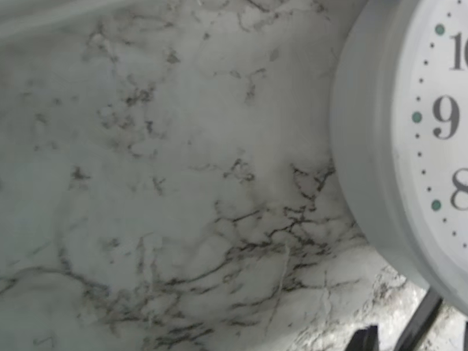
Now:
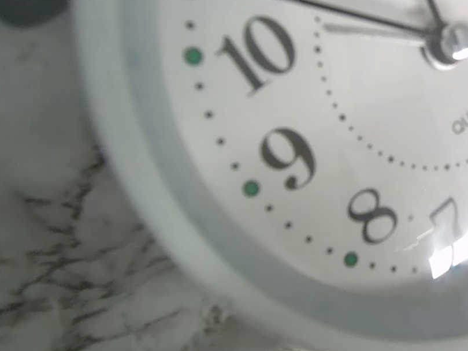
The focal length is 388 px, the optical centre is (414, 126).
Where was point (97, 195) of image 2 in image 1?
[335, 178]
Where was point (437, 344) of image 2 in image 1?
moved
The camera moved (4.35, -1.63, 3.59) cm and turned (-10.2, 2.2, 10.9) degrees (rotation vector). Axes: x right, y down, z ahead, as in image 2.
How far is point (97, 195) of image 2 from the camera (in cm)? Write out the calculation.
Same point in image 1: (335, 178)
Lens distortion: small
Corrected for the turn = (335, 178) rotated by (10.2, -2.2, -10.9) degrees = (325, 125)
Parallax in x = 325 - 97 = 228 px
Pixels from centre = 325 - 414 = -89 px
Depth = (focal length * move right - pixels from centre * move ahead) / parallax = (388 * 4.35 - (-89) * 3.59) / 228 = (1687.8 - (-319.51)) / 228 = 2007.31 / 228 = 8.8 cm
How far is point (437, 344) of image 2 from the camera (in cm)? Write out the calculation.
Same point in image 1: it moved, so can't triangulate
Depth ~ 6.5 cm
